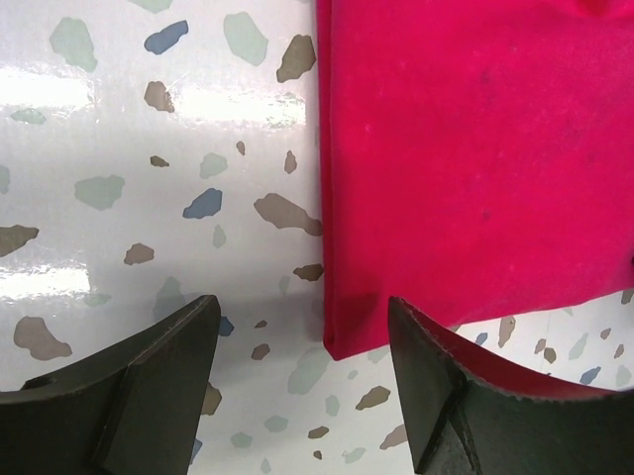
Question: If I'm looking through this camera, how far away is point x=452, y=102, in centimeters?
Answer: About 16 centimeters

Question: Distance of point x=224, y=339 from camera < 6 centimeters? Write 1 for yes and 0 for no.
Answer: 0

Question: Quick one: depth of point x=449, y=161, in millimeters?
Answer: About 163 millimeters

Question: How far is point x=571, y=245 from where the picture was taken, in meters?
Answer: About 0.20 meters

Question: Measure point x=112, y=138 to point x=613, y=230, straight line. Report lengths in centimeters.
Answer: About 24 centimeters

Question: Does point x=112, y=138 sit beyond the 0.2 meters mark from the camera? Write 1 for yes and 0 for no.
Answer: 0

